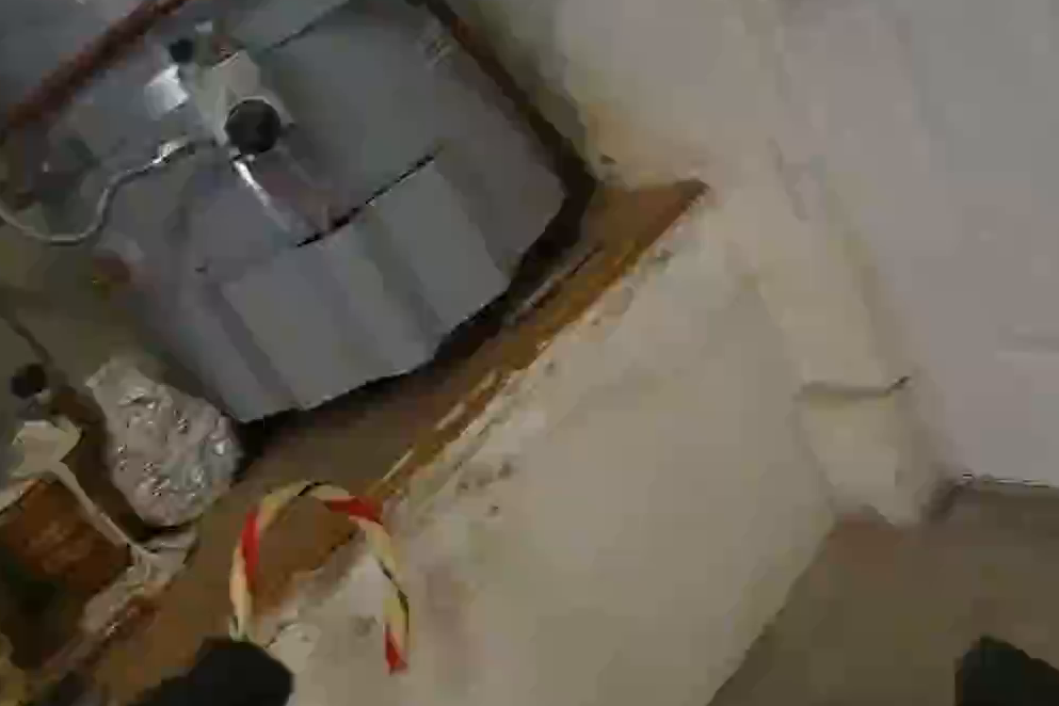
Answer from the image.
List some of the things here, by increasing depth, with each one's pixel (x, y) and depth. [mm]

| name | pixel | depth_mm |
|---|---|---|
| gray vented metal panel | [372, 298] | 1165 |
| silver foil object | [174, 452] | 1244 |

